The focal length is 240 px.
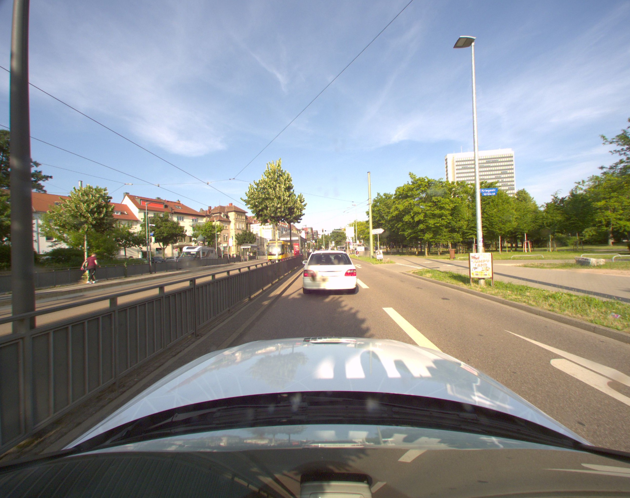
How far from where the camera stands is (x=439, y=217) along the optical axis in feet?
95.5

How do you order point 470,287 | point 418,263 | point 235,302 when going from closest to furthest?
point 235,302, point 470,287, point 418,263

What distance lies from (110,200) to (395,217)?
29721 mm

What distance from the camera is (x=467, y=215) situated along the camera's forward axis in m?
25.8

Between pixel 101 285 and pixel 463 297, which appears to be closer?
pixel 463 297

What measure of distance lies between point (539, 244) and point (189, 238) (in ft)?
278

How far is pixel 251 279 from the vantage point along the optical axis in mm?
6856

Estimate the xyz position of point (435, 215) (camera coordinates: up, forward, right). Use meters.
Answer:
(3.77, 28.20, 13.90)

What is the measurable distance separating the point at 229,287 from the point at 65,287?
41.1 feet

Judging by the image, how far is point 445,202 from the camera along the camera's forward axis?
25.6m

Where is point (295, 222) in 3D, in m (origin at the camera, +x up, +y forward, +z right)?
(1.46, 13.76, -1.39)

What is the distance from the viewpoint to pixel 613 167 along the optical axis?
2356 cm

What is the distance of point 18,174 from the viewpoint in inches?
69.7

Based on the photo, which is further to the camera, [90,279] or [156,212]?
[156,212]

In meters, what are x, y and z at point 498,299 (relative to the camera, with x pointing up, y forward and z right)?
(-1.37, 6.24, 4.75)

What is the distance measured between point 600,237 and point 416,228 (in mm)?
48845

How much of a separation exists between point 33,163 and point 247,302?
490 cm

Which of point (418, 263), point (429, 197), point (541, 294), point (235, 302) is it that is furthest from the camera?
point (429, 197)

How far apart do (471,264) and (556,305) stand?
3.60m

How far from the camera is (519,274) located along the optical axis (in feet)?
33.6

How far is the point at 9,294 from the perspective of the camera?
10.3m

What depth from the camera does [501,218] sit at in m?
27.0

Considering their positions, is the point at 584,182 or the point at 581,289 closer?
the point at 581,289
